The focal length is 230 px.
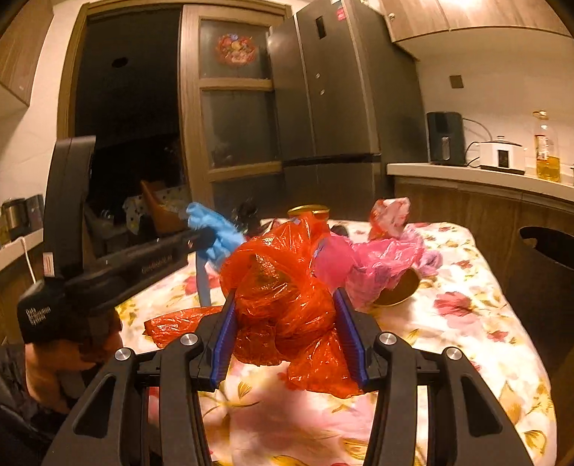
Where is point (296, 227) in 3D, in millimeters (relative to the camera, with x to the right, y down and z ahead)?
(5, -3, 134)

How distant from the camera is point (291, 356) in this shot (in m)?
0.096

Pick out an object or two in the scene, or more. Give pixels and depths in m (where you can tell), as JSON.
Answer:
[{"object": "pink plastic bag", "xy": [379, 259]}, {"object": "tipped gold-lined cup", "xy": [399, 289]}, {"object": "crumpled red plastic bag", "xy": [284, 293], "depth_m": 0.097}]

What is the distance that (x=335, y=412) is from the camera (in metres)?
0.156

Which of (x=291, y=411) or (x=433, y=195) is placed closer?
(x=291, y=411)

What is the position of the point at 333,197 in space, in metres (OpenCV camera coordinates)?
(0.238, -0.181, 1.171)

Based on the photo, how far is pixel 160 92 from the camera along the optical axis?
207.2 cm

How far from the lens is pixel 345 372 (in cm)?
8.6

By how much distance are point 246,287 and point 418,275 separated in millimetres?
239

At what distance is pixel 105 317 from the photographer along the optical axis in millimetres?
100

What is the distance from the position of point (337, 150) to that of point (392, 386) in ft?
3.684

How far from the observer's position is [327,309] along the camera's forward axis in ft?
0.338

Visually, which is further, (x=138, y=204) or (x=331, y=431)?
(x=138, y=204)

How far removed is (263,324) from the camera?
9.6 centimetres

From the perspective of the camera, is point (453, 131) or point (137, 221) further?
point (137, 221)

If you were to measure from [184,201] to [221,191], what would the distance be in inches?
43.12

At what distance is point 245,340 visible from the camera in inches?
3.95

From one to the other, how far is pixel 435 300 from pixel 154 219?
208.0 cm
